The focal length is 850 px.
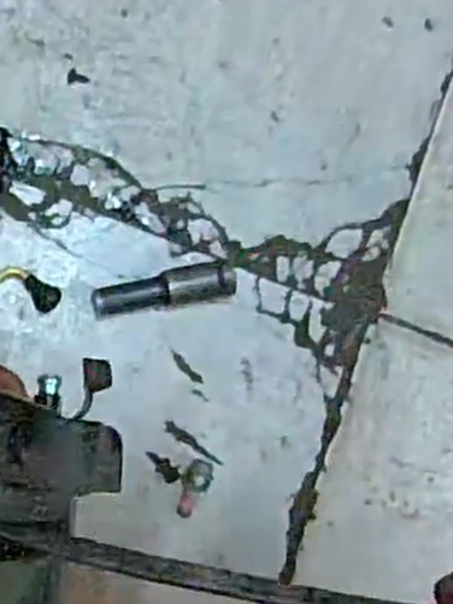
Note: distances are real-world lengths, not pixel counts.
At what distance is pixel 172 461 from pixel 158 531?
1.56 inches

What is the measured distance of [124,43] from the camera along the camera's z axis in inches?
19.60

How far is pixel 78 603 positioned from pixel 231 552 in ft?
0.297

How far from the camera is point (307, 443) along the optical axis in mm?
493

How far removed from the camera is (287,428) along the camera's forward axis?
49.3cm

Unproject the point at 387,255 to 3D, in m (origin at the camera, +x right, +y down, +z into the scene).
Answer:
(0.094, -0.027, 0.520)

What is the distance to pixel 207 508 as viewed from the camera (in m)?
0.475

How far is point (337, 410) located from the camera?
50.4 centimetres

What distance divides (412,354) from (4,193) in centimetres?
25.8

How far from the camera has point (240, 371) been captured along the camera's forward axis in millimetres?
492

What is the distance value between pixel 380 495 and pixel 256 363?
0.350ft

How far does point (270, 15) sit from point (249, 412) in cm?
23.9

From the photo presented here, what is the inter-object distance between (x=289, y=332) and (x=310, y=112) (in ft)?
0.441

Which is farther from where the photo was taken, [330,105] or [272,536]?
[330,105]

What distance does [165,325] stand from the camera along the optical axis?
0.481m

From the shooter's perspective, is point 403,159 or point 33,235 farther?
point 403,159

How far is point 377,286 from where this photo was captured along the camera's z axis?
1.697ft

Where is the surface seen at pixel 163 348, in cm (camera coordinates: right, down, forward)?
(-3.6, 2.7, 48.1)

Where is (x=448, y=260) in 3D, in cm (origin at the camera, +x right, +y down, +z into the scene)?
(13.2, -2.4, 53.0)

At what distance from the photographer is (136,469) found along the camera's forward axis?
473 mm

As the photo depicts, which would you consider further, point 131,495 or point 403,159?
point 403,159
